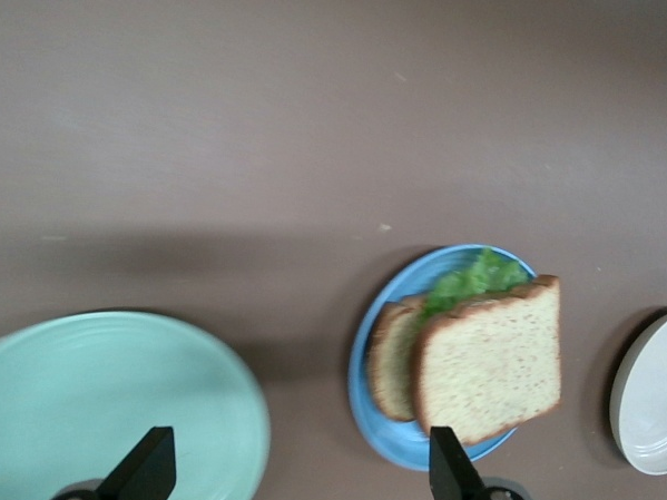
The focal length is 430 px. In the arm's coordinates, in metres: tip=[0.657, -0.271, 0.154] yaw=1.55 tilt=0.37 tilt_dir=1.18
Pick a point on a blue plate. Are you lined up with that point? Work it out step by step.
Blue plate: at (400, 442)
Spot straight below the gripper: (240, 313)
Error right in the image: about 0.124 m
Error up in the image: about -0.125 m
Image right, in the arm's axes = (cos(yaw), sin(yaw)) = (cos(1.55), sin(1.55)) = (0.021, 1.000)
Image up, in the arm's axes = (-sin(yaw), cos(yaw)) = (-1.000, 0.021)
Move = error right * image right + error up * image up = 0.124 * (0.021, 1.000) + (-0.125) * (-1.000, 0.021) = (0.128, 0.121) m
Target = tip + move = (0.657, -0.271) + (0.128, 0.121) = (0.785, -0.150) m
Length of the move = sqrt(0.128^2 + 0.121^2) = 0.176 m
Lined up (within 0.02 m)? 0.176 >= 0.02, so no
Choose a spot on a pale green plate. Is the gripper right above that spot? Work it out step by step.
Pale green plate: at (68, 390)
Spot straight below the gripper: (240, 313)
Error right in the image: about -0.112 m
Error up in the image: about -0.033 m
Image right, in the arm's axes = (cos(yaw), sin(yaw)) = (cos(1.55), sin(1.55)) = (0.021, 1.000)
Image up, in the arm's axes = (-sin(yaw), cos(yaw)) = (-1.000, 0.021)
Move = error right * image right + error up * image up = -0.112 * (0.021, 1.000) + (-0.033) * (-1.000, 0.021) = (0.031, -0.113) m
Target = tip + move = (0.657, -0.271) + (0.031, -0.113) = (0.688, -0.384) m
Length of the move = sqrt(0.031^2 + (-0.113)^2) = 0.117 m
Lined up (within 0.02 m)? 0.117 >= 0.02, so no
